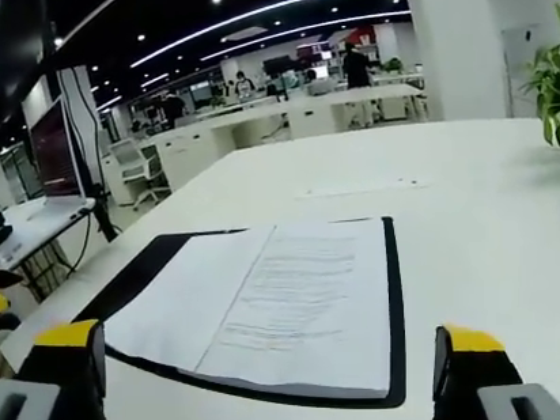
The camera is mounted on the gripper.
- Give me the depth of the folder at <396, 324>. I need it in centimeters.
- about 26 cm
- Can you tell me which is farther away, the spot at pixel <430, 84> or the spot at pixel <378, 53>?
- the spot at pixel <378, 53>
- From where the camera stands, is the spot at pixel <398, 78> or the spot at pixel <318, 246> closer?
- the spot at pixel <318, 246>
- The spot at pixel <290, 296> closer than the spot at pixel <189, 82>?
- yes
- How far off is the spot at pixel <184, 311> from whoever took this picture in centimeters?
- about 35 cm
